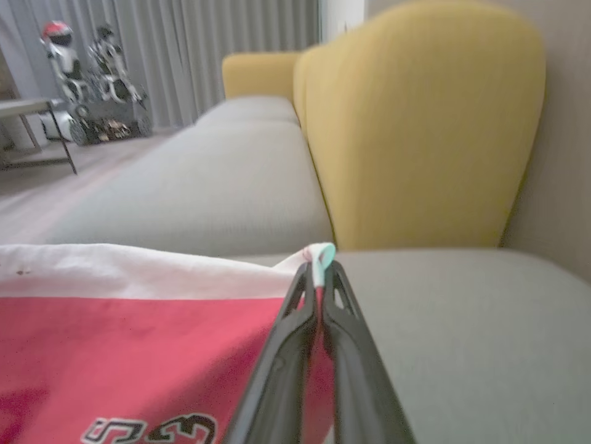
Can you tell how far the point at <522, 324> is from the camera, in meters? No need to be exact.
0.27m
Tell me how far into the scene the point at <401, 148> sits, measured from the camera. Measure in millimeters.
460mm
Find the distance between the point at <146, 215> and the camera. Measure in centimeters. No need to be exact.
60cm
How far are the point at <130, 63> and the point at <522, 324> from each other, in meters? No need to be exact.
4.02m
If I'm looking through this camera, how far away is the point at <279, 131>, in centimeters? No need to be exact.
124cm
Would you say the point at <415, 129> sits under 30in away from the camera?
yes
